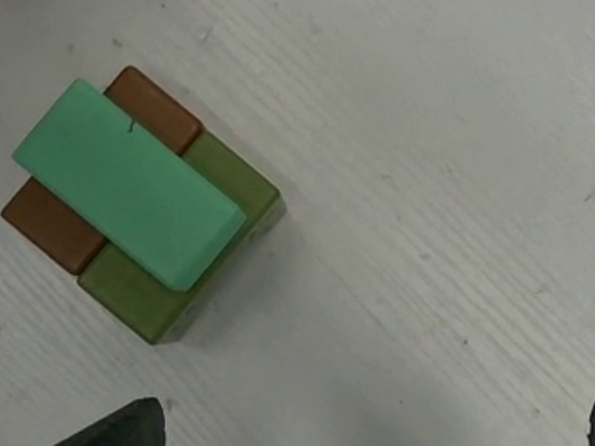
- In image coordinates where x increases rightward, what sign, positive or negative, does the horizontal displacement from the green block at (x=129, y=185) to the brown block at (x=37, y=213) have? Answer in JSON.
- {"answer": "negative"}
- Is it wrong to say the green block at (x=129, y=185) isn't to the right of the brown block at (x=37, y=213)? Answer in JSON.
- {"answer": "yes"}
